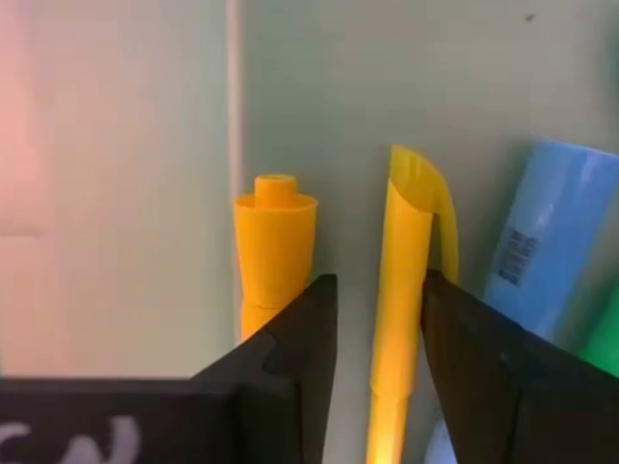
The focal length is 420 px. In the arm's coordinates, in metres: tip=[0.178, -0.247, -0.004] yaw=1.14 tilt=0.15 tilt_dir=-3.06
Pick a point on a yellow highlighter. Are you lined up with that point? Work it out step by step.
Yellow highlighter: at (402, 284)
Spot straight below the gripper: (381, 300)
Gap right in the image ~ 0.005 m
Gap up in the image ~ 0.008 m
Image right, in the arm's axes = (cos(yaw), sin(yaw)) = (cos(1.14), sin(1.14)) = (0.418, 0.909)
Image up, in the arm's axes = (-sin(yaw), cos(yaw)) = (-0.909, 0.418)
Move = gap right * image right + gap up * image up = 0.005 * (0.418, 0.909) + 0.008 * (-0.909, 0.418) = (-0.005, 0.008) m
Goal = tip + move = (0.178, -0.247) + (-0.005, 0.008) = (0.173, -0.239) m
Distance to move = sqrt((-0.005)**2 + 0.008**2) = 0.009 m
Lined up (within 0.02 m)? 0.009 < 0.02, so yes
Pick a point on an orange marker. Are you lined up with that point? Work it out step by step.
Orange marker: at (275, 240)
Spot straight below the gripper: (381, 300)
Gap right in the image ~ -0.024 m
Gap up in the image ~ 0.020 m
Image right, in the arm's axes = (cos(yaw), sin(yaw)) = (cos(1.14), sin(1.14)) = (0.418, 0.909)
Image up, in the arm's axes = (-sin(yaw), cos(yaw)) = (-0.909, 0.418)
Move = gap right * image right + gap up * image up = -0.024 * (0.418, 0.909) + 0.020 * (-0.909, 0.418) = (-0.028, -0.013) m
Goal = tip + move = (0.178, -0.247) + (-0.028, -0.013) = (0.150, -0.260) m
Distance to move = sqrt((-0.028)**2 + (-0.013)**2) = 0.031 m
Lined up (within 0.02 m)? 0.031 >= 0.02, so no
